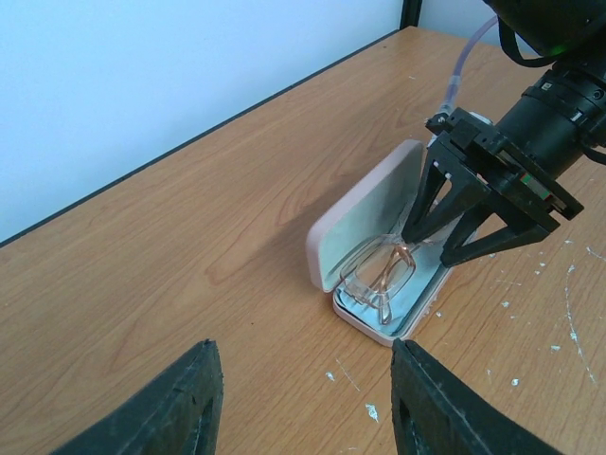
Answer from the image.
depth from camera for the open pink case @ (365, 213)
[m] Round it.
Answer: 0.31 metres
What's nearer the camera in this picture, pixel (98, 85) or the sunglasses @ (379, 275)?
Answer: The sunglasses @ (379, 275)
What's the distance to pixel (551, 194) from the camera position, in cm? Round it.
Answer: 25 centimetres
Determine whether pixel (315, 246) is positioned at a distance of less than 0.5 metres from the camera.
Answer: Yes
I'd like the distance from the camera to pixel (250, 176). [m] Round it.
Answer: 0.45 metres
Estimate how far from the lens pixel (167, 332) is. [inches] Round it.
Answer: 12 inches
